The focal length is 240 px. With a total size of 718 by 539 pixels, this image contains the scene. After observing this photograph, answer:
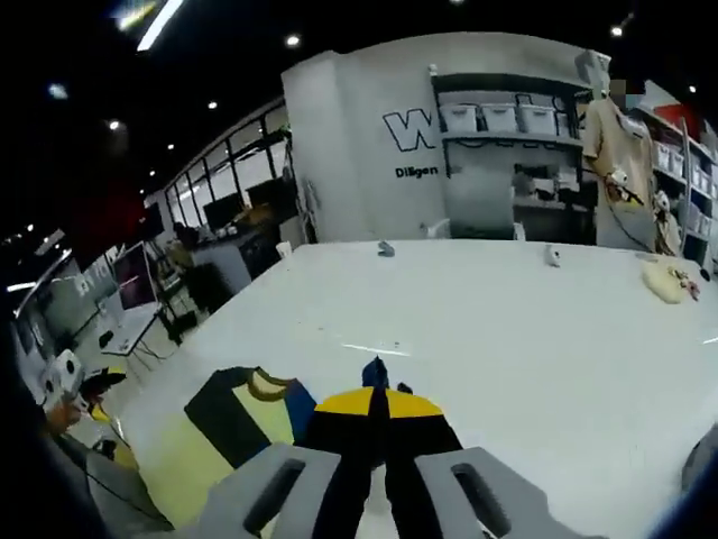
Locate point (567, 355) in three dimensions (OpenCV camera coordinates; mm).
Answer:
(169, 65, 147)

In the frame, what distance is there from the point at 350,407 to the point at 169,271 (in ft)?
6.52

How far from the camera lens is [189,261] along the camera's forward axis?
1.38 metres

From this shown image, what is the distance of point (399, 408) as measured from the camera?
3.44 inches

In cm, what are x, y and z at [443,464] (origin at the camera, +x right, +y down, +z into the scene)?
(2.0, 5.1, 5.0)

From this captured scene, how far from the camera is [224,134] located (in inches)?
69.64

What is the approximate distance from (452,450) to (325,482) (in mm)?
41

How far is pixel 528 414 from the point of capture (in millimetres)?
122

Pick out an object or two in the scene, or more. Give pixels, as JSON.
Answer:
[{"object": "brown collar", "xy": [267, 386]}]

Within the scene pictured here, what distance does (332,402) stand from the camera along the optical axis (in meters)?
0.09

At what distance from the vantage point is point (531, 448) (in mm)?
105

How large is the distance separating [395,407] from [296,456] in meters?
0.05

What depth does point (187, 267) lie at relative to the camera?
4.540 feet

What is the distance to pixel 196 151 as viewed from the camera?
167.1cm
